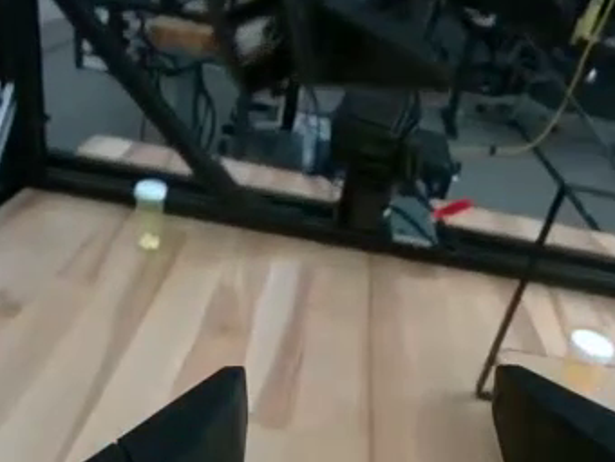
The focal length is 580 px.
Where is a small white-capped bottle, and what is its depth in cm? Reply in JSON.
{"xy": [149, 191], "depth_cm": 54.7}
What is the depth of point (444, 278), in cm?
63.1
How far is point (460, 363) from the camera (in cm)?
50.4
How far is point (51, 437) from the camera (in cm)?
35.9
